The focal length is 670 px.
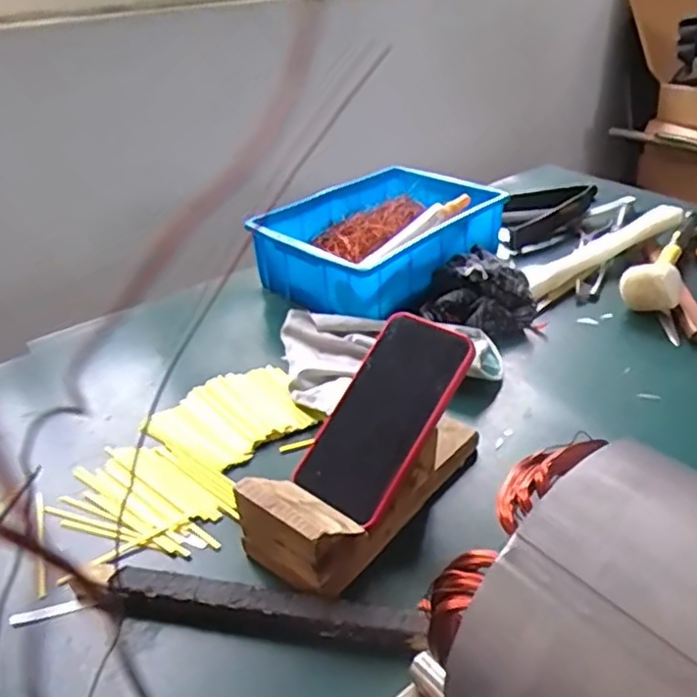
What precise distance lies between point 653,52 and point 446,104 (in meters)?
0.58

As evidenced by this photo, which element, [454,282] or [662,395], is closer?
[662,395]

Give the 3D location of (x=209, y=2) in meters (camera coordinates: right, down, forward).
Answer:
(-0.234, -0.584, 1.163)

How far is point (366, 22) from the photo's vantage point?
4.606 feet

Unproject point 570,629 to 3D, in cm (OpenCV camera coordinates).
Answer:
(8.1, 10.3, 23.6)

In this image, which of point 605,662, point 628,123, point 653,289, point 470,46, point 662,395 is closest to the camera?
point 605,662

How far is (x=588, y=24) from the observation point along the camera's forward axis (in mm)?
1593

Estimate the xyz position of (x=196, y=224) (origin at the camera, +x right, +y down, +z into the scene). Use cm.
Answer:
(-36.1, -29.6, 162.5)

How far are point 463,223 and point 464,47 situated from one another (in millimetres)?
909

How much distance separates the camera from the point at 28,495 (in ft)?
1.79

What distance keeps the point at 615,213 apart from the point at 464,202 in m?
0.26

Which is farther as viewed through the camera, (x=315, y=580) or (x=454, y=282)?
(x=454, y=282)

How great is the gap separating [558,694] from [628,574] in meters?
0.05

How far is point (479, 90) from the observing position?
164.4cm

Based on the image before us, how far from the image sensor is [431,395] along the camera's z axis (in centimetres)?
49.5

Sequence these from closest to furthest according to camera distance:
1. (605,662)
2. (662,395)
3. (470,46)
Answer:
(605,662) < (662,395) < (470,46)

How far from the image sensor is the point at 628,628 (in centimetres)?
22.6

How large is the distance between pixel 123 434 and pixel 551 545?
46.7 centimetres

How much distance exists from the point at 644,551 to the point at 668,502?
0.02 metres

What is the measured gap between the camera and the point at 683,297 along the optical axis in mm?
716

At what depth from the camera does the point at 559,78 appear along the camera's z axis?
5.521 ft

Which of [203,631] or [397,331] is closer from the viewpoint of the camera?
[203,631]

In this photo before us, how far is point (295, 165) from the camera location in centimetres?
159.7
